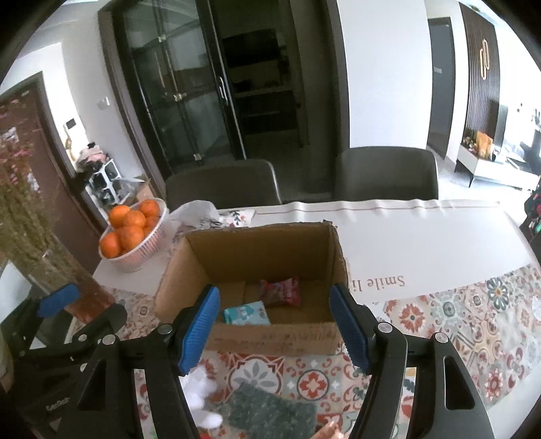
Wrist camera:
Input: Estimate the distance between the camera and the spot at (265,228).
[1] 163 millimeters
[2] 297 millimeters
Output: 2
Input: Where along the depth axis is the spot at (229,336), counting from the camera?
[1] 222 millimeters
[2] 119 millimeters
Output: 1
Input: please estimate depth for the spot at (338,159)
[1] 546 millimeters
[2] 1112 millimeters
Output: 1
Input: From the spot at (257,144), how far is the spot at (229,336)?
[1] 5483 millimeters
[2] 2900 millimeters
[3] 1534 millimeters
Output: 2
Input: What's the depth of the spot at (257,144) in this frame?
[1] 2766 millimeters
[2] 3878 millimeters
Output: 1
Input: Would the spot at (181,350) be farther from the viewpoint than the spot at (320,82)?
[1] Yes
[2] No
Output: 2
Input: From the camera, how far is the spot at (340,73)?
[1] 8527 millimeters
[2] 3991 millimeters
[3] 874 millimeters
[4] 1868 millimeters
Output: 3
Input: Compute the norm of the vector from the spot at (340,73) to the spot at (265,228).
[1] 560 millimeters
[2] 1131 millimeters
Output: 2
